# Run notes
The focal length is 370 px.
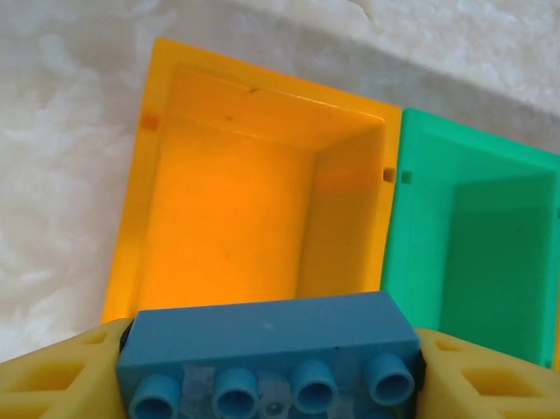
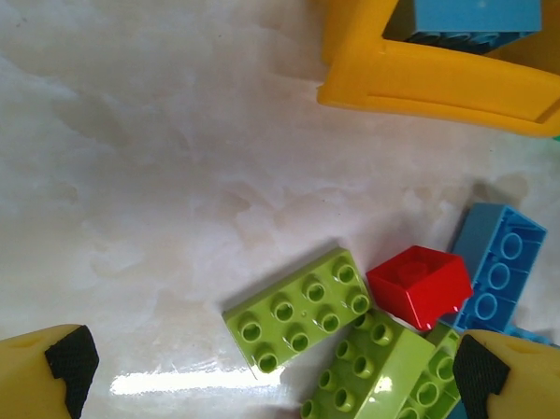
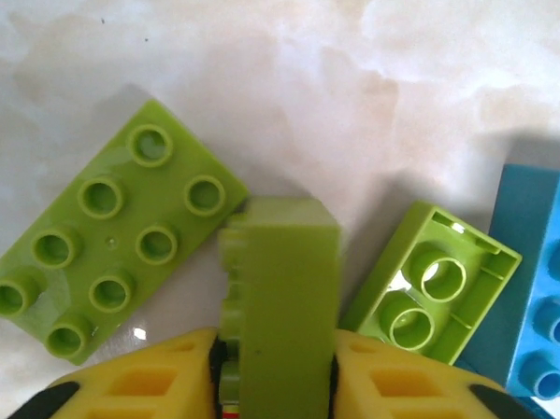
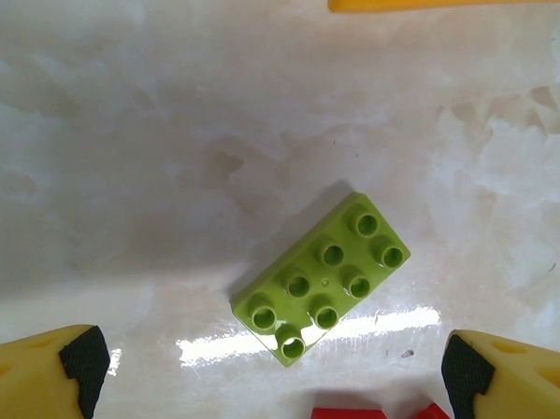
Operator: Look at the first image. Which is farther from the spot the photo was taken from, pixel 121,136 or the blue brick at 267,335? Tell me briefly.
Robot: Pixel 121,136, I'd say.
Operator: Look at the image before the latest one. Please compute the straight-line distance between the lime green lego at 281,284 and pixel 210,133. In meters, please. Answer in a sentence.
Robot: That's roughly 0.045 m.
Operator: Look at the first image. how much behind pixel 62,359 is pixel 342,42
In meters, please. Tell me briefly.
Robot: By about 0.191 m.
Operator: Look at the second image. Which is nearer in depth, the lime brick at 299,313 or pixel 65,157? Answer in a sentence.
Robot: Pixel 65,157 is in front.
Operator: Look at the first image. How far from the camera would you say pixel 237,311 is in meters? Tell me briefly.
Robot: Looks like 0.086 m.
